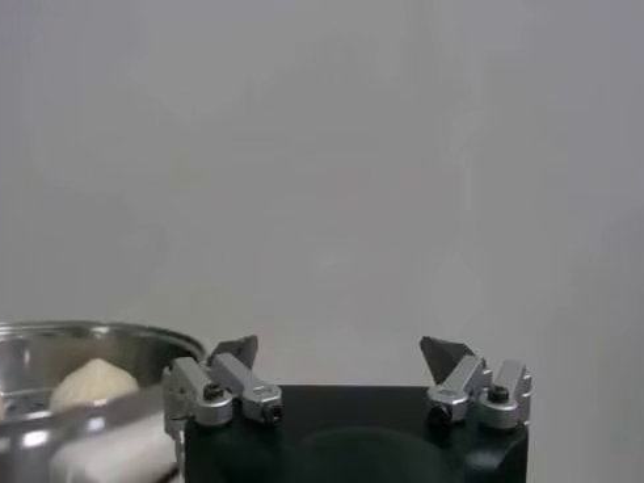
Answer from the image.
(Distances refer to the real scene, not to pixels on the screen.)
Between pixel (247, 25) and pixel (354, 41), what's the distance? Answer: 15.6cm
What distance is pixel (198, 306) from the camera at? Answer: 63.3cm
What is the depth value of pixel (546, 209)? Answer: 51.2cm
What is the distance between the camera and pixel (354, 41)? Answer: 55.6cm
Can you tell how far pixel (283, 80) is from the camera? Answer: 57.9cm
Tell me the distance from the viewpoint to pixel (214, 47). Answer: 60.4cm
